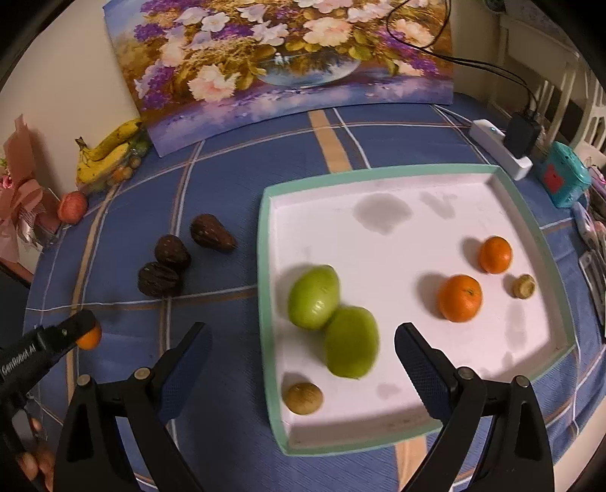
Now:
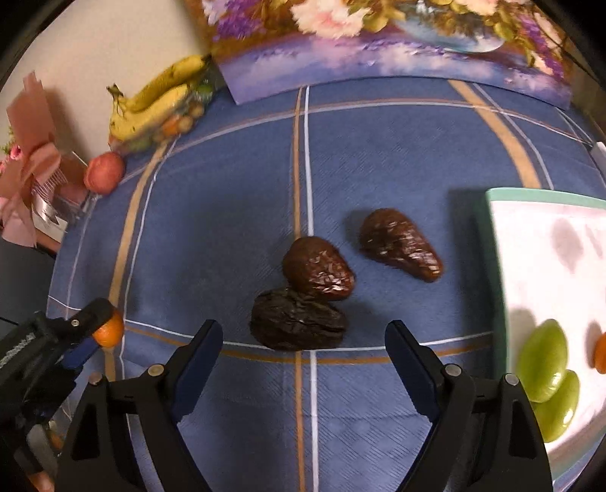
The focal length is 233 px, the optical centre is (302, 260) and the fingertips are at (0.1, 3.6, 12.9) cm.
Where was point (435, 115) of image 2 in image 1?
[276, 146]
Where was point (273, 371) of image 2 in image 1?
[151, 314]
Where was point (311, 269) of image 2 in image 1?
[163, 249]
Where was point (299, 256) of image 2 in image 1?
[159, 244]
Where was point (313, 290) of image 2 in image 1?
[164, 260]
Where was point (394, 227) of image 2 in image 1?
[201, 223]
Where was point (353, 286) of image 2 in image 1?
[184, 258]
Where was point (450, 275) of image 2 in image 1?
[245, 249]
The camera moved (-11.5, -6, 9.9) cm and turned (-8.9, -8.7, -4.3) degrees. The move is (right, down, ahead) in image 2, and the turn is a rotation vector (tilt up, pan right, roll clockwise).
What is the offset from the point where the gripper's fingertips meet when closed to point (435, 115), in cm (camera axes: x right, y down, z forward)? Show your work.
Match in image 1: (276, 146)
Lens distortion: too large to triangulate
Depth by eye ≈ 17.0 cm
Right of the camera ≈ 13.3 cm
Down from the camera ≈ -14.4 cm
Offset = (right, down, depth) - fingertips = (13.3, -14.4, 17.0) - (0.1, 3.6, 12.9) = (13.2, -18.0, 4.1) cm
Between the fingers? no
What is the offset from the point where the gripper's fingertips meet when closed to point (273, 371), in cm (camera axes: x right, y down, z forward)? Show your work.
Match in image 1: (151, 314)
Lens distortion: noticeable, but triangulation still works here
With the camera's turn undone = (151, 314) rotated by (8.9, 8.7, 4.3) degrees = (197, 265)
Disparity in y = 265 - 371 = -106 px
Pixels from centre = 265 - 260 = 5 px
Depth = (focal length × move down - pixels from centre × move ahead) / disparity = (233 × (-6) - 5 × 9.9) / (-106) = (-1398 - 49.5) / (-106) = -1447.5 / (-106) = 13.7 cm
Right of the camera ≈ -1.8 cm
Down from the camera ≈ 7.2 cm
Offset = (right, down, depth) - fingertips = (-1.8, 7.2, 13.7) - (0.1, 3.6, 12.9) = (-1.9, 3.6, 0.8) cm
Between the fingers? no
